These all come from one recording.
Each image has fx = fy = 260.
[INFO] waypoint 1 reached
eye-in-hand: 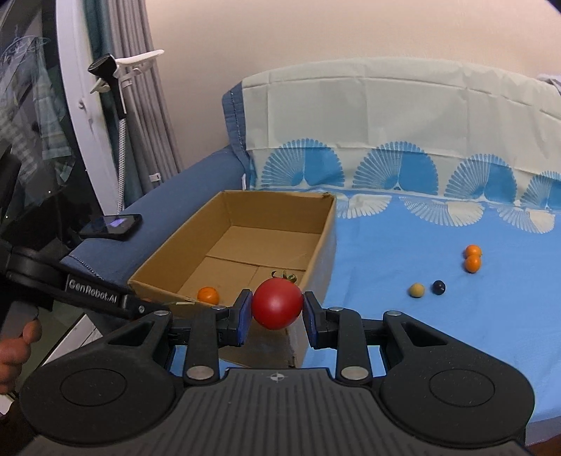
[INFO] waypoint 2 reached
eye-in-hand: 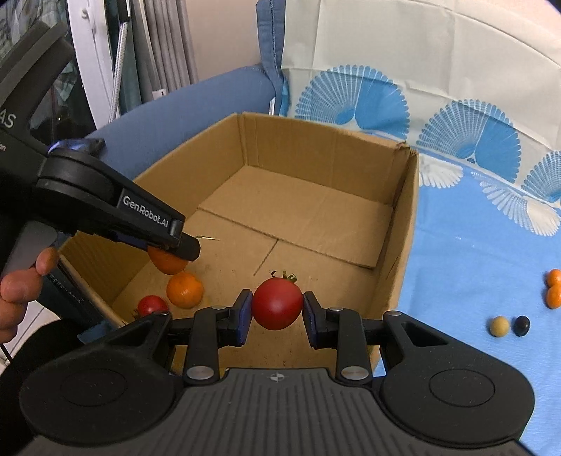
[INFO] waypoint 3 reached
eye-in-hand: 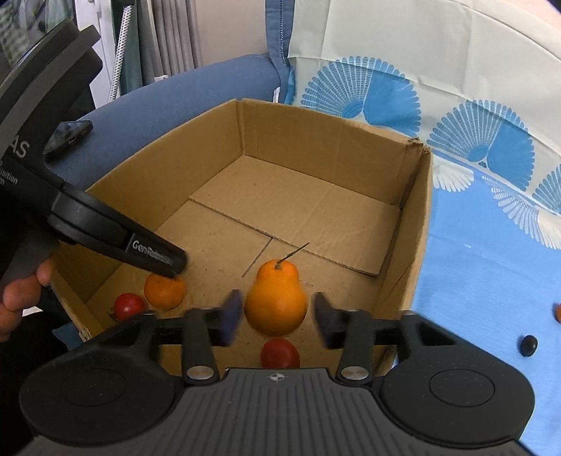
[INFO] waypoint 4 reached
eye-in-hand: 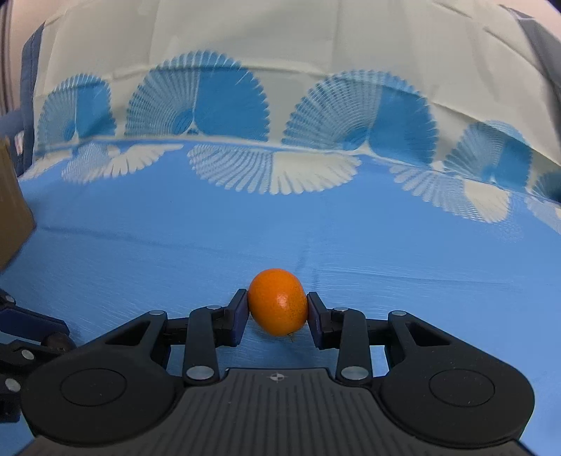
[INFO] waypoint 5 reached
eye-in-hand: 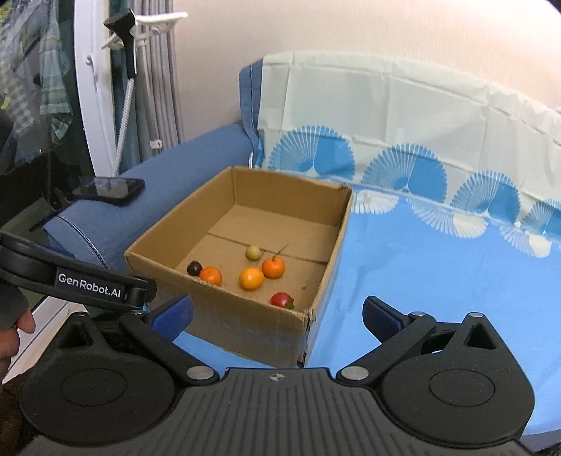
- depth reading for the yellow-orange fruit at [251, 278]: 40.8 cm
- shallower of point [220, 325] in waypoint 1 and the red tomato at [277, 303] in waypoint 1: point [220, 325] in waypoint 1
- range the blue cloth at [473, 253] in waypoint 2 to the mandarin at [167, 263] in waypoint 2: 40.8 cm
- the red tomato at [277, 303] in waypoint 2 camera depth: 12.7 cm
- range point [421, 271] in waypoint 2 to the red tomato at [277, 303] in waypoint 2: 26.9 cm
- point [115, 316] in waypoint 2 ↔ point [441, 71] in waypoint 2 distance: 64.9 cm
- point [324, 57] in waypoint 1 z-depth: 75.3 cm
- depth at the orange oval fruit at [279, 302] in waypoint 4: 12.4 cm
